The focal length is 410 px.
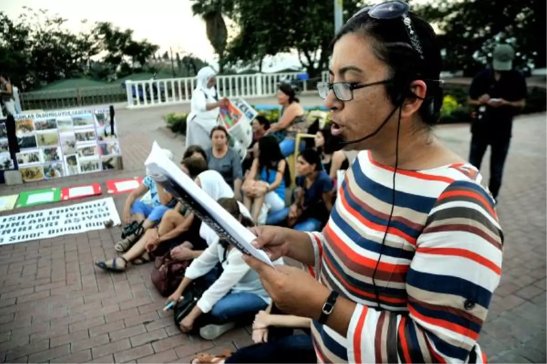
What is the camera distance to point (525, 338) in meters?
3.02

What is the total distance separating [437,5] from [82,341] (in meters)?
20.8

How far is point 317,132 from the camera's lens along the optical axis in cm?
543

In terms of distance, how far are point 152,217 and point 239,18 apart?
1560 cm

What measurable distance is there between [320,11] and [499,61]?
45.0 ft

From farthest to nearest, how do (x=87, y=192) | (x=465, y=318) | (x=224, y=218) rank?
(x=87, y=192)
(x=224, y=218)
(x=465, y=318)

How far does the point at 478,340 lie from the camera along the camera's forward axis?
303cm

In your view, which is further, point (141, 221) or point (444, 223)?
point (141, 221)

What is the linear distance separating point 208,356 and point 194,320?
55cm

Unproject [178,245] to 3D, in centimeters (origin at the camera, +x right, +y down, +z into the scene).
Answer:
(-100, 67, 427)

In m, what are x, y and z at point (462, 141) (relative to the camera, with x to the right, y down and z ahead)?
(4.39, -0.94, 9.46)

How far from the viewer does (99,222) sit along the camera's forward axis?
5.60 meters

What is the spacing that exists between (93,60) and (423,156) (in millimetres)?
19783

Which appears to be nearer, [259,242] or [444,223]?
[444,223]

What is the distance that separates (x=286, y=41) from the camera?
1792cm

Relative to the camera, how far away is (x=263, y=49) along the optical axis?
1775 centimetres

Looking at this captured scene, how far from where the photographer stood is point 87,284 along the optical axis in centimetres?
408

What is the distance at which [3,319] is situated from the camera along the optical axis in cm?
355

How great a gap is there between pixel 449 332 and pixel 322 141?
439 centimetres

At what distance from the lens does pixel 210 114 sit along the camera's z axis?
256 inches

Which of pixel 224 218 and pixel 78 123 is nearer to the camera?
pixel 224 218

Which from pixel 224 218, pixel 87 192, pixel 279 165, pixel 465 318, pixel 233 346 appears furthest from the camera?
pixel 87 192

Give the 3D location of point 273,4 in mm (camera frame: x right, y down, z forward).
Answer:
(-10, -7423, 17078)
